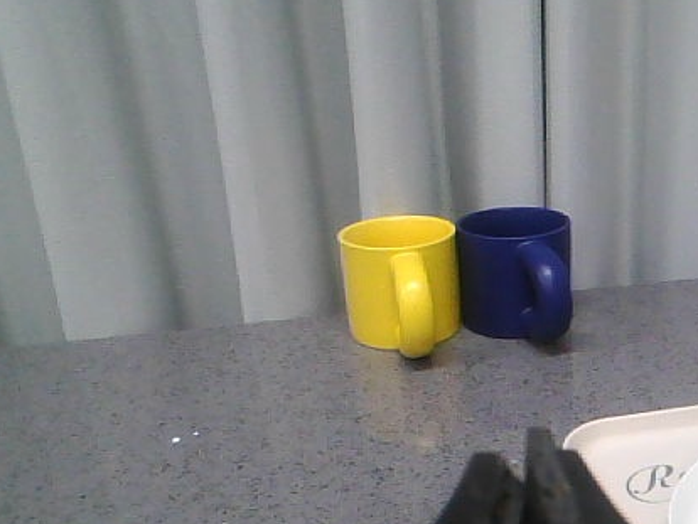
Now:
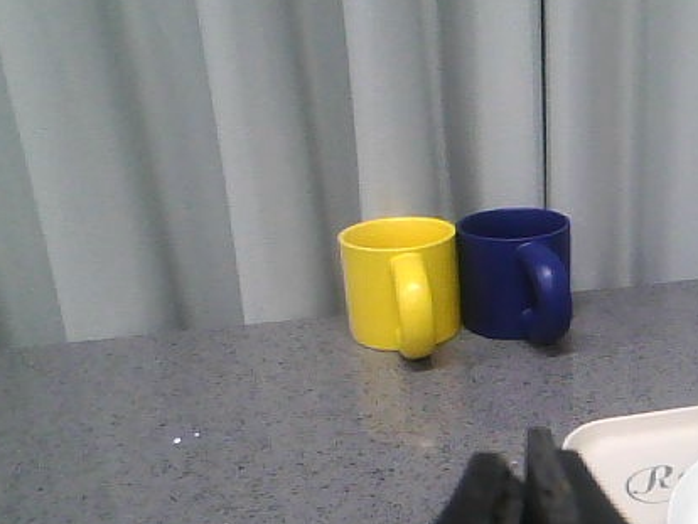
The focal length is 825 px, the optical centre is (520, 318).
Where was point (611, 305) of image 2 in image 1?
[611, 304]
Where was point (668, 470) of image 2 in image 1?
[669, 470]
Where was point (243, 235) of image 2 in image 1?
[242, 233]
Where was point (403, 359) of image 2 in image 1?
[403, 358]
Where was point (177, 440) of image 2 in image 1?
[176, 439]
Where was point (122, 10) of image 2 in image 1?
[121, 9]
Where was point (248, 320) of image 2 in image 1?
[247, 319]
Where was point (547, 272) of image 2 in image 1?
[547, 271]
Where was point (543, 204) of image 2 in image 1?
[543, 203]
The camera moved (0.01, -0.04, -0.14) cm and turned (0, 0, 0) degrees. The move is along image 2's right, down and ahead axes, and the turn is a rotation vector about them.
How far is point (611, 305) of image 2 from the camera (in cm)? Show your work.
Same point in image 1: (611, 304)
Lens distortion: small
Corrected for the turn = (611, 304) rotated by (0, 0, 0) degrees = (611, 304)
Parallax in y = 304 − 305 = -1 px, too small to triangulate
Depth by eye ≈ 68.8 cm
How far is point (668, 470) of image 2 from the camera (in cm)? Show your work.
Same point in image 1: (669, 470)
Lens distortion: small
Corrected for the turn = (669, 470) rotated by (0, 0, 0) degrees = (669, 470)
Parallax in x = 669 − 668 = 1 px, too small to triangulate
Depth by eye ≈ 45.5 cm
